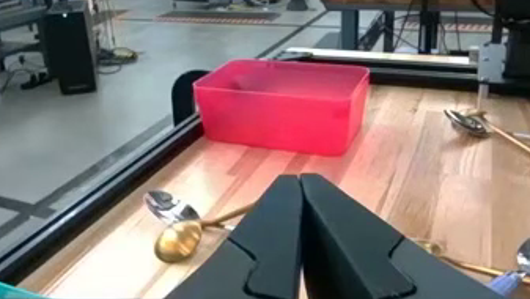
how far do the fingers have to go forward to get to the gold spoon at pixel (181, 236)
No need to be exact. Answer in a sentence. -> The gold spoon at pixel (181, 236) lies ahead of the gripper tips, along the gripper axis, by 0.25 m.
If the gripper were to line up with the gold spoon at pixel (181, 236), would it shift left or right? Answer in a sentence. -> To reach the gold spoon at pixel (181, 236), the hand has to go left.
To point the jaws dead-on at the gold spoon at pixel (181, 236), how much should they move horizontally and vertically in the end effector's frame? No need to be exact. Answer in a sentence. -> In gripper coordinates, pointing the fingers straight at the gold spoon at pixel (181, 236) calls for a shift of 0.07 m to the left and 0.18 m down.
